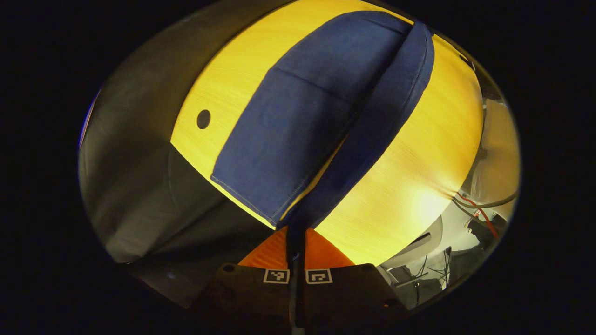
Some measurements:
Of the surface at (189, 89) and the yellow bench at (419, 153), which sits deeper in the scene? the surface at (189, 89)
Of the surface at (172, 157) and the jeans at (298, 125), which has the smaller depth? the jeans at (298, 125)
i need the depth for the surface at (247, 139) 26.7 cm
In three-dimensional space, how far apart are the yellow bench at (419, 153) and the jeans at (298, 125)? 24.0 cm
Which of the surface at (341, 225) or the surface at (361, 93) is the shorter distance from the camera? the surface at (361, 93)
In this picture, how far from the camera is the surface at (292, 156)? 26.0 cm
